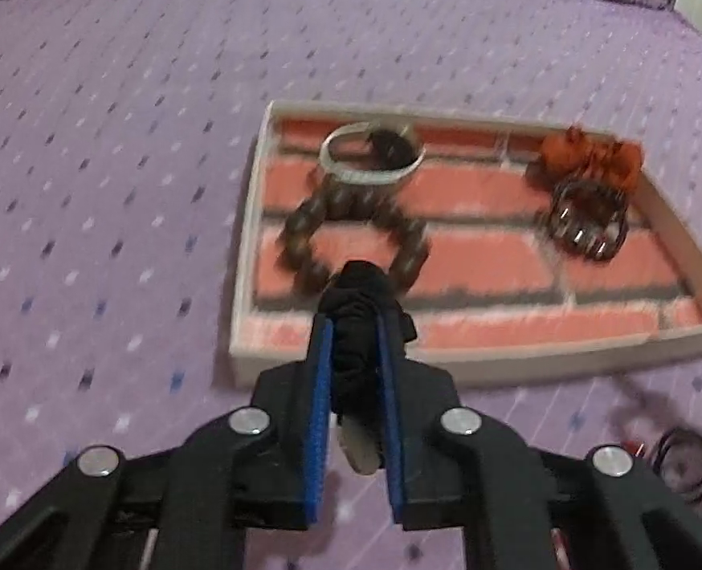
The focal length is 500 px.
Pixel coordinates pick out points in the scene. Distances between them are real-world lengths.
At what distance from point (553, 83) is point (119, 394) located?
584 mm

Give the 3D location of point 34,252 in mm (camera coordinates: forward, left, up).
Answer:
(299, 223, 14)

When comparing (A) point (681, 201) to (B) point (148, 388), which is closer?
(B) point (148, 388)

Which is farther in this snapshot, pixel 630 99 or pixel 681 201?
pixel 630 99

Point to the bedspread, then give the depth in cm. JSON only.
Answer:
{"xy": [29, 193], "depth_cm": 33.9}

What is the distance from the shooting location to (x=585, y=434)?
0.817 ft

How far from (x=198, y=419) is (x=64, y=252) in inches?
6.39

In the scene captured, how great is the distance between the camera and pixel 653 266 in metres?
0.34

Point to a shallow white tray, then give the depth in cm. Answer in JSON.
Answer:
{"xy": [679, 253], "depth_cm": 34.0}

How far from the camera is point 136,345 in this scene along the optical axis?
26.5 cm

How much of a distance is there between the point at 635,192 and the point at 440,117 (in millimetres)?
197

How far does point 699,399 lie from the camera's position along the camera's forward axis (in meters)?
0.27

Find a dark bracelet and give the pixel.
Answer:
(583, 221)

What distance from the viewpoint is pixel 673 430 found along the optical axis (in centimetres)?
24.3

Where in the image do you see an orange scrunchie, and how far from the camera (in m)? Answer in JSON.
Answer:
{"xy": [591, 152], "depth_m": 0.386}

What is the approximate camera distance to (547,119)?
1.595 ft

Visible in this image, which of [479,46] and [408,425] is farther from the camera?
[479,46]

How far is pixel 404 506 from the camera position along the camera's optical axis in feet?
0.22

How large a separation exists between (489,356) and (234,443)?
192 mm

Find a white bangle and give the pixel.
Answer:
(370, 156)

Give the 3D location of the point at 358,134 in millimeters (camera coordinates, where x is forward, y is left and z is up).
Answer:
(375, -6, 117)

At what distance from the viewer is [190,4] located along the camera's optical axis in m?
0.67

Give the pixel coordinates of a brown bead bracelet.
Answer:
(350, 242)
